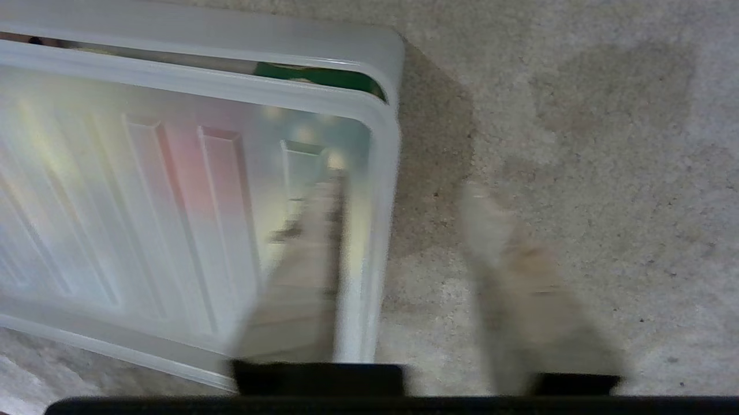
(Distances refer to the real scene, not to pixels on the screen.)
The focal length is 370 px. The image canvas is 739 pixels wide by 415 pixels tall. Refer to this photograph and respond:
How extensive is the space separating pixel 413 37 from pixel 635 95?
10.0 cm

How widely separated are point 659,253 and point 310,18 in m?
0.220

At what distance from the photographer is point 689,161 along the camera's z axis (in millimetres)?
169

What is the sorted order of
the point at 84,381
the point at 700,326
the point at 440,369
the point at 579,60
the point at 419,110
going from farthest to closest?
1. the point at 84,381
2. the point at 440,369
3. the point at 700,326
4. the point at 419,110
5. the point at 579,60

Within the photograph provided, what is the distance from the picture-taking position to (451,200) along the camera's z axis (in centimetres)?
21.2

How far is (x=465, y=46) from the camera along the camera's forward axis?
163 millimetres

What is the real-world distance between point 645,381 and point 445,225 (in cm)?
19.4

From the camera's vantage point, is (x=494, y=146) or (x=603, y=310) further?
(x=603, y=310)

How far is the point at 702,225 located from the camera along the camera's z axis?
0.607ft

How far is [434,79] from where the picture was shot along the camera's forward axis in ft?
0.570

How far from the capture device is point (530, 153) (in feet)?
0.605

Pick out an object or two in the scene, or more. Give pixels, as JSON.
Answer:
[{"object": "lid", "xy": [173, 202]}, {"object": "green die", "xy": [312, 74]}]

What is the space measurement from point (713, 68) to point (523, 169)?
0.082 m

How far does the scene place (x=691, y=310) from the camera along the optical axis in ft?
0.710

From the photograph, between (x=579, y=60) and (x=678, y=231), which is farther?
(x=678, y=231)

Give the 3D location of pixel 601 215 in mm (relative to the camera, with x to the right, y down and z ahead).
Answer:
(124, 3, 195)

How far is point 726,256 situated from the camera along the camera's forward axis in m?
0.191

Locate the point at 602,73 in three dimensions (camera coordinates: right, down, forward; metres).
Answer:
(0.100, -0.059, 0.157)
